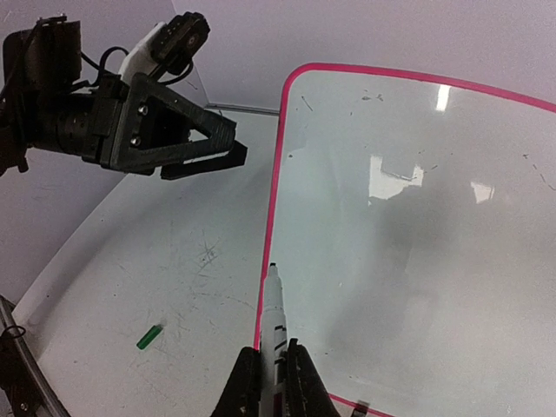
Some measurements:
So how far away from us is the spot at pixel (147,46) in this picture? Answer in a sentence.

Seen from the camera, the spot at pixel (147,46) lies at a depth of 8.2 in.

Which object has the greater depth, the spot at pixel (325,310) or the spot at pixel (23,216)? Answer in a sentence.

Of the spot at pixel (325,310) and the spot at pixel (23,216), the one farther from the camera is the spot at pixel (23,216).

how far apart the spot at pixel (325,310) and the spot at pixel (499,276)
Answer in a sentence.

Measured in 3D, the distance from the spot at pixel (325,310) to the spot at pixel (499,276) is 5.7 in.

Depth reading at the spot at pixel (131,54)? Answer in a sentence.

Judging by eye, the spot at pixel (131,54) is 8.0 in from the camera.

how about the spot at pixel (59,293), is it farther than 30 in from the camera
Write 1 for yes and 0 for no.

0

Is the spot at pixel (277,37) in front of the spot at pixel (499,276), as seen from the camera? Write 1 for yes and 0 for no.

0

